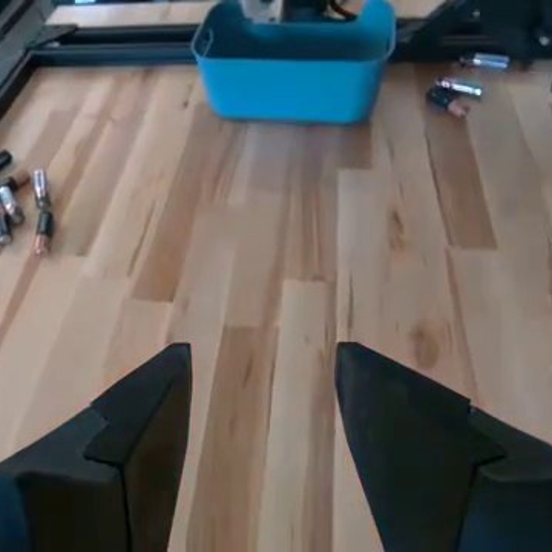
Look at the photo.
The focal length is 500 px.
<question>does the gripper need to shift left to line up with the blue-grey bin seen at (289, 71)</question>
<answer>No.</answer>
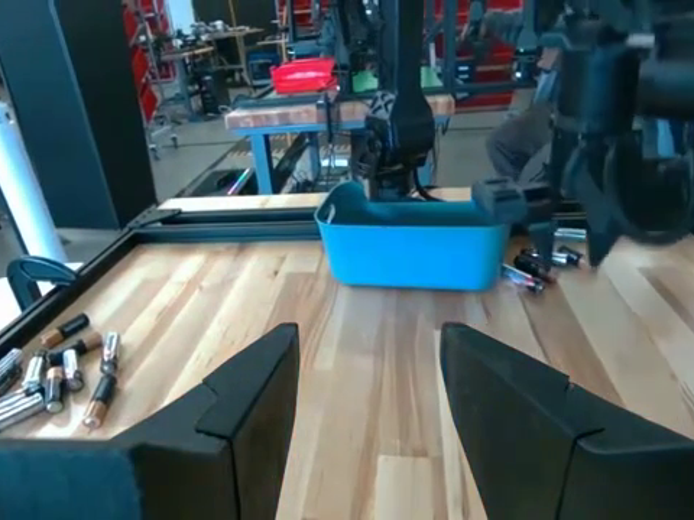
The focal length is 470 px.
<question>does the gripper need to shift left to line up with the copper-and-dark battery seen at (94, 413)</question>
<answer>Yes.</answer>
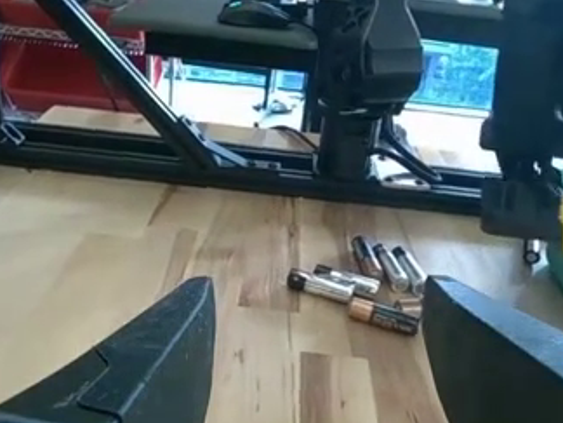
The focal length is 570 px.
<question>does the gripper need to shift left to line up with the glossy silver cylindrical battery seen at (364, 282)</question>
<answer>No.</answer>
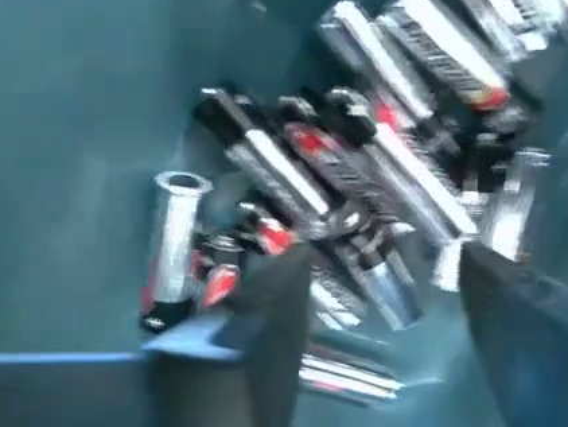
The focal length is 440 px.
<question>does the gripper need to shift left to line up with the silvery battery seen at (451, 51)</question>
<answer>No.</answer>
